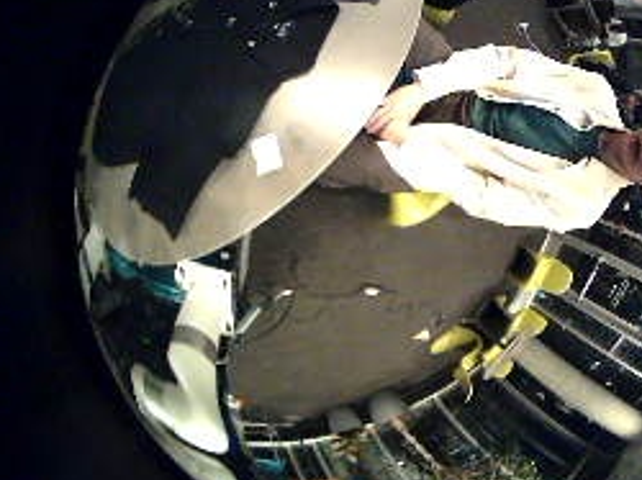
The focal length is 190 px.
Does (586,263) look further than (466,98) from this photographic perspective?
Yes

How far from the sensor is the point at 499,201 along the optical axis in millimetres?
314

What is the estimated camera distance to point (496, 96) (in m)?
0.27

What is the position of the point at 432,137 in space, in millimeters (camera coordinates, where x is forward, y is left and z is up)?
(375, -253, 257)

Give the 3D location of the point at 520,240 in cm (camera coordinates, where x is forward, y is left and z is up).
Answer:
(147.4, -232.3, -9.3)

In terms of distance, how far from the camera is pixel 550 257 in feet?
3.89

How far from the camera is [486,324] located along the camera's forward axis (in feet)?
6.47

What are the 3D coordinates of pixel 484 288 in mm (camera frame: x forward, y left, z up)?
(1720, -1841, -686)

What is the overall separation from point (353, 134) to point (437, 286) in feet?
5.58

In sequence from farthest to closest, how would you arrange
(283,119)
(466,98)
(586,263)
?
(586,263) → (466,98) → (283,119)

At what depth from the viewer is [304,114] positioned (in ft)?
0.85

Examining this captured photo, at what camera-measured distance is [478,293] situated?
173.7cm

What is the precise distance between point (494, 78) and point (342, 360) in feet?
7.24

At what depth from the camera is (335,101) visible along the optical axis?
0.25 metres

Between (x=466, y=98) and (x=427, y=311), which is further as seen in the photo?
(x=427, y=311)

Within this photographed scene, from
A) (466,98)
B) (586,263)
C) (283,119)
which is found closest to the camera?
(283,119)

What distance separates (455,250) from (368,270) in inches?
31.77

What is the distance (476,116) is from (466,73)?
0.14m

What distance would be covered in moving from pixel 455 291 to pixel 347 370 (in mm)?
1399

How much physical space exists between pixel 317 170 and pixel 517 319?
3.04 meters

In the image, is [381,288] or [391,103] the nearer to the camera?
[391,103]

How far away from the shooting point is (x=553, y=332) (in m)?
1.58

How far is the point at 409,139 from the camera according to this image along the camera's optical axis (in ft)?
1.33
